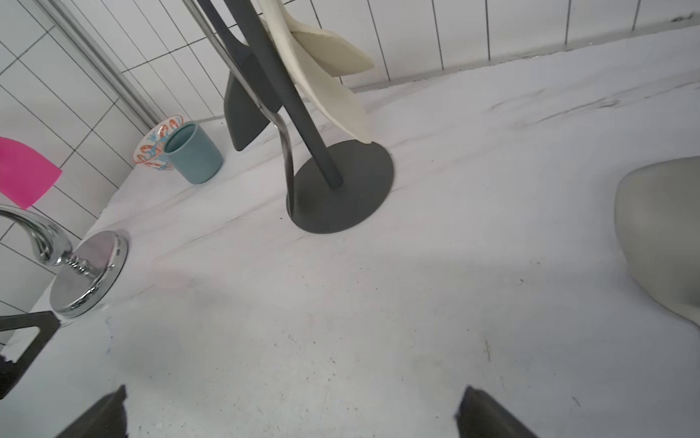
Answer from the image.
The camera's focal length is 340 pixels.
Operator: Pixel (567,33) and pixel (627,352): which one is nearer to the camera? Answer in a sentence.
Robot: Pixel (627,352) sits closer.
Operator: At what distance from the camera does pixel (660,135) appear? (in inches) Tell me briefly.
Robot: Depth: 12.9 inches.
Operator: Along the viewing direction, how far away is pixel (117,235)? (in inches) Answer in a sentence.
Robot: I'd say 20.4 inches.
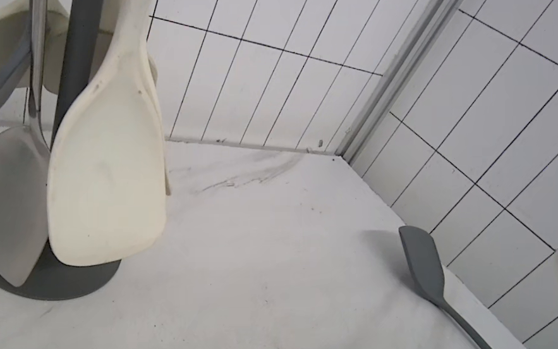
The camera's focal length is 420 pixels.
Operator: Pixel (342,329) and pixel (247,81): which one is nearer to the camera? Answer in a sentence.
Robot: Pixel (342,329) sits closer.
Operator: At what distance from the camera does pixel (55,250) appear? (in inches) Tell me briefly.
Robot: Depth: 9.3 inches.
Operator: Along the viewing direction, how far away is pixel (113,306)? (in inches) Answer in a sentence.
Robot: I'd say 12.9 inches.
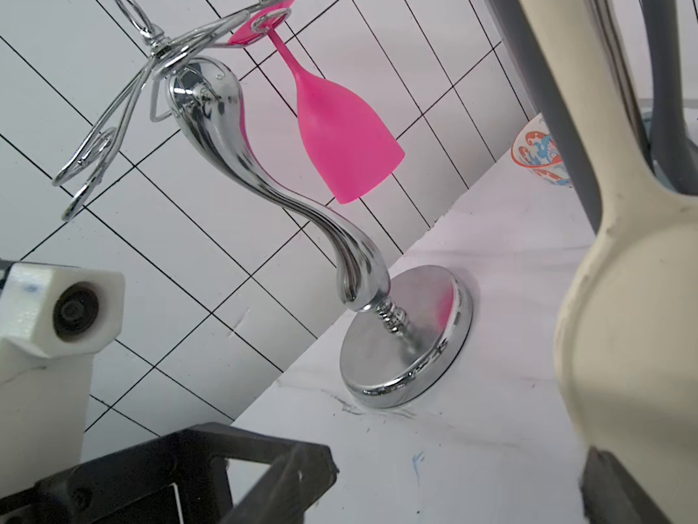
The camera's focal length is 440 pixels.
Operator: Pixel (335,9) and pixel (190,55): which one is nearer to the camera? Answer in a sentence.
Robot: Pixel (190,55) sits closer.
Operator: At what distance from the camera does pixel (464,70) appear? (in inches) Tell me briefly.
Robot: Depth: 22.7 inches.
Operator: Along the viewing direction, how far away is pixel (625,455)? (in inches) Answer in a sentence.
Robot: I'd say 3.8 inches.
